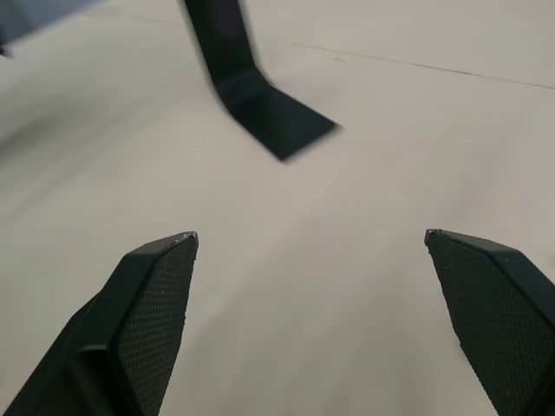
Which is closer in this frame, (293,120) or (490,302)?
(490,302)

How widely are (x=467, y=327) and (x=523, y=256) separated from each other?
0.071 ft

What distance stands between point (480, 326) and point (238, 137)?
23.8 cm

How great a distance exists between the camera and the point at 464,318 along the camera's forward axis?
0.270 feet

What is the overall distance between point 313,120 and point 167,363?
22.8cm

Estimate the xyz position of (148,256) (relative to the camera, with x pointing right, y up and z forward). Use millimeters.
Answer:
(-28, -11, 73)

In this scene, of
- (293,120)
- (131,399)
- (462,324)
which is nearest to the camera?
(131,399)

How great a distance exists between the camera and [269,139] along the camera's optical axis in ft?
0.88

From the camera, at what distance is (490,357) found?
0.237 feet

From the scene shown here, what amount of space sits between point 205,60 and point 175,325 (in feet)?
0.86

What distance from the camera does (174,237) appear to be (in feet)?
0.31

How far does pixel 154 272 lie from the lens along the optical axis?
70 mm

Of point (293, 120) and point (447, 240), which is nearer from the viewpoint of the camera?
point (447, 240)

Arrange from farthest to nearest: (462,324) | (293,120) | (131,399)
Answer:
(293,120) > (462,324) > (131,399)

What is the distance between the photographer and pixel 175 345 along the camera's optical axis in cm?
8.2

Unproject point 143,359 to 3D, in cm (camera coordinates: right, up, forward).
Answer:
(-2.6, -2.9, 6.4)

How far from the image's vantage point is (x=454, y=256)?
0.09 m

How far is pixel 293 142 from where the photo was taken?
259mm

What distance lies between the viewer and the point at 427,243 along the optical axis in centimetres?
10.3

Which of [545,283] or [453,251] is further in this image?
[453,251]

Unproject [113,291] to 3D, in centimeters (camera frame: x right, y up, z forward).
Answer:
(-3.1, -1.6, 6.4)

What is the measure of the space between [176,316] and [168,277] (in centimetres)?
1.2

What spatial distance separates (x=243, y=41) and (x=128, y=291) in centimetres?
28.3
